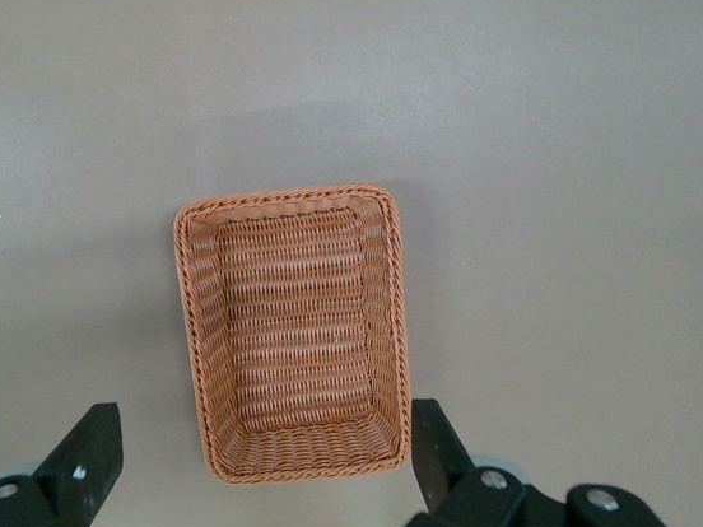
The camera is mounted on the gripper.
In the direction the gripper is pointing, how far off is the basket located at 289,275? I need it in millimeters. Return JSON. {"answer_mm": 427}
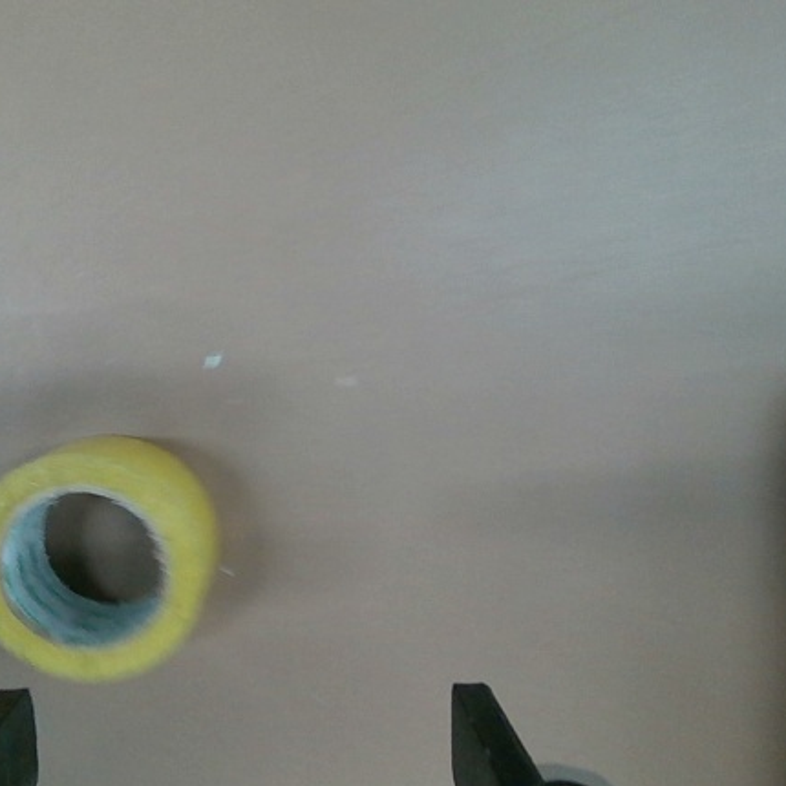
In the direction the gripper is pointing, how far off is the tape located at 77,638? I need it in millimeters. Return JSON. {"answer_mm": 155}
